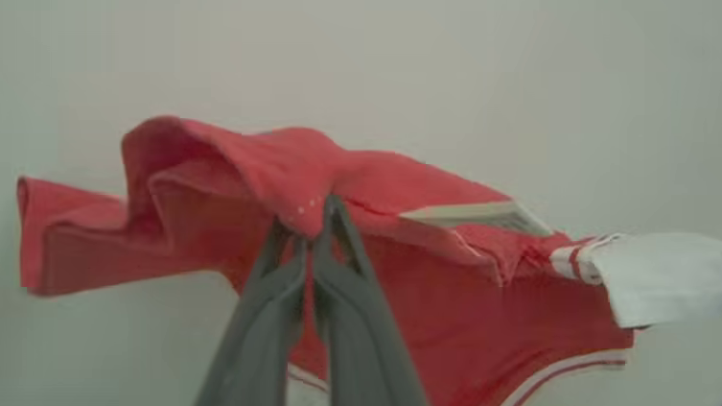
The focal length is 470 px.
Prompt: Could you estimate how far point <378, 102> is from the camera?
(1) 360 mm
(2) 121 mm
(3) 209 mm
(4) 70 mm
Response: (1) 360 mm

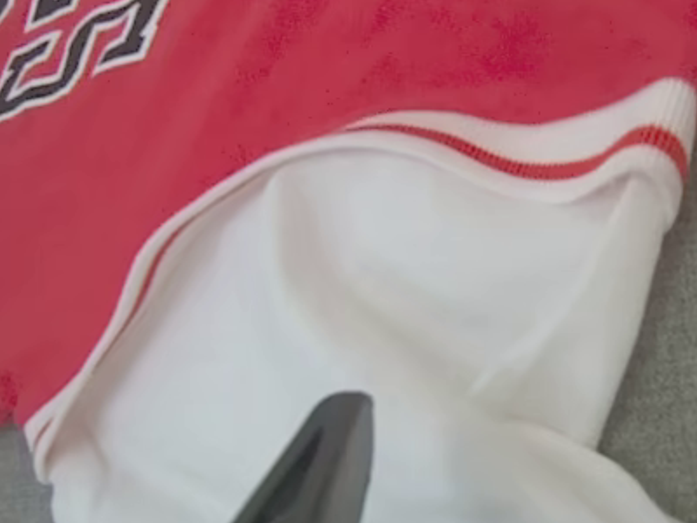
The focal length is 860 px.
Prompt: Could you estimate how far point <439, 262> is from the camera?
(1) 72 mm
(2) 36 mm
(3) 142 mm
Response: (3) 142 mm

